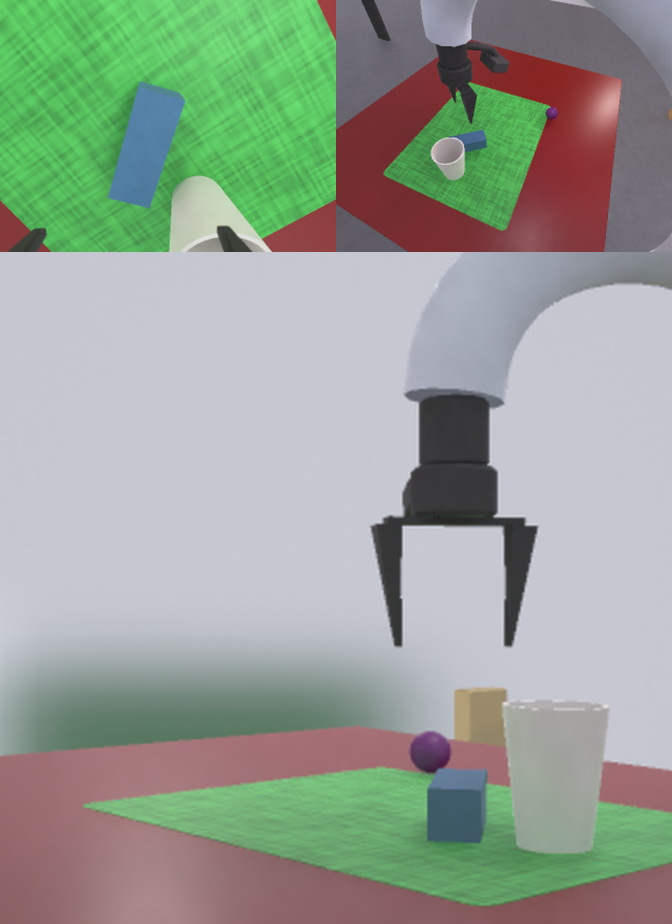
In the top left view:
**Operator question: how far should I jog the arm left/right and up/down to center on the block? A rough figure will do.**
6 mm to the right and 7 mm up

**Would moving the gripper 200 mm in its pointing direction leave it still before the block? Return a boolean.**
false

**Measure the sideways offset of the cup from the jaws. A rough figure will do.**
42 mm to the right

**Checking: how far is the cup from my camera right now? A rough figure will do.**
179 mm

